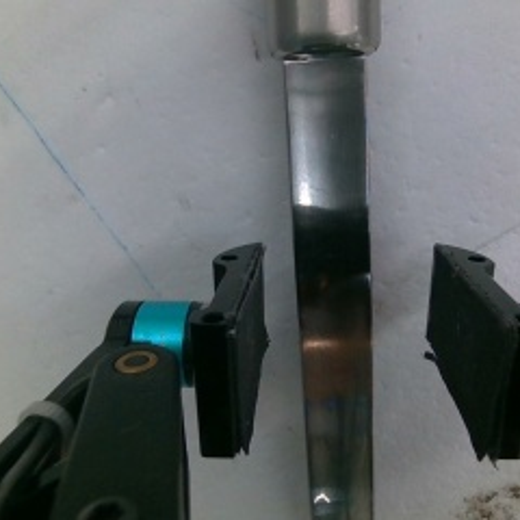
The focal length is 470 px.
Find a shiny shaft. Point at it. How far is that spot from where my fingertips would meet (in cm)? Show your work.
Where the fingertips would meet: at (343, 291), depth: about 11.4 cm
Shiny shaft: at (323, 81), depth: about 8.3 cm
Forward = object depth - fingertip depth = 8.3 - 11.4 = -3.1 cm
Right of the fingertips: about -0.6 cm
Down from the fingertips: about -3.9 cm
Distance = sqrt(forward^2 + right^2 + down^2) = sqrt((-3.1)^2 + (-0.6)^2 + (-3.9)^2) = 5.0 cm
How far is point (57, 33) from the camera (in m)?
0.11
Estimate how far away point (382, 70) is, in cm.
10.8
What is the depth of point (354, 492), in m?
0.11
